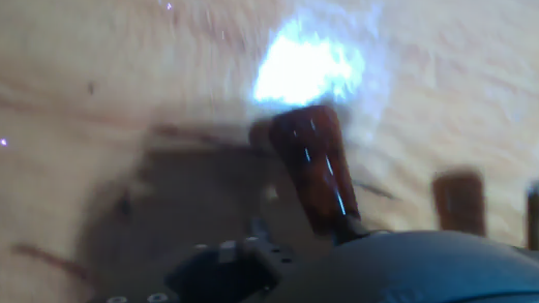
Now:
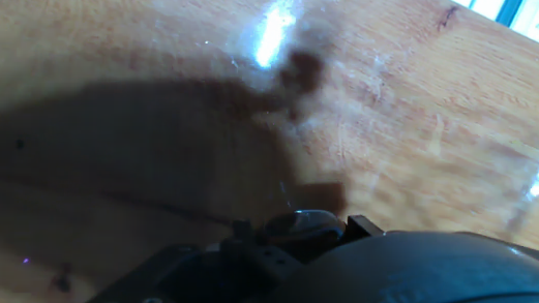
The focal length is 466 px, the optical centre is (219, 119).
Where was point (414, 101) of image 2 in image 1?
[408, 40]
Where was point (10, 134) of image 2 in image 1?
[83, 79]
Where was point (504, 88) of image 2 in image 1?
[487, 26]
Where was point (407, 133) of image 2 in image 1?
[404, 68]
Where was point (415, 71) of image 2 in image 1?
[407, 15]
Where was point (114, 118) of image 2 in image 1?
[161, 63]
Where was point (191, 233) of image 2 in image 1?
[225, 157]
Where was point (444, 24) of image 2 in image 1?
out of view
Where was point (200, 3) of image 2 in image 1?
out of view
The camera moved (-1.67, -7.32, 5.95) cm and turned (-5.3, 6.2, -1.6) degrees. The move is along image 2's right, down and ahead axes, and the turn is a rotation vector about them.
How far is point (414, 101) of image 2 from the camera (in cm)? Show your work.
In image 1: (408, 40)
Lens distortion: small
Corrected for the turn = (408, 40) rotated by (5.3, -6.2, 1.6) degrees = (357, 3)
Parallax in y = 3 - 101 = -98 px
Pixels from centre = 3 - 119 = -116 px
Depth = (focal length * move down - pixels from centre * move ahead) / parallax = (466 * (-7.32) - (-116) * 5.95) / (-98) = (-3411.12 - (-690.2)) / (-98) = -2720.92 / (-98) = 27.8 cm
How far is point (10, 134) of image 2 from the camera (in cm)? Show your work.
In image 1: (83, 79)
Lens distortion: small
Corrected for the turn = (83, 79) rotated by (5.3, -6.2, 1.6) degrees = (26, 28)
Parallax in y = 28 - 134 = -106 px
Pixels from centre = 28 - 119 = -91 px
Depth = (focal length * move down - pixels from centre * move ahead) / parallax = (466 * (-7.32) - (-91) * 5.95) / (-106) = (-3411.12 - (-541.45)) / (-106) = -2869.67 / (-106) = 27.1 cm
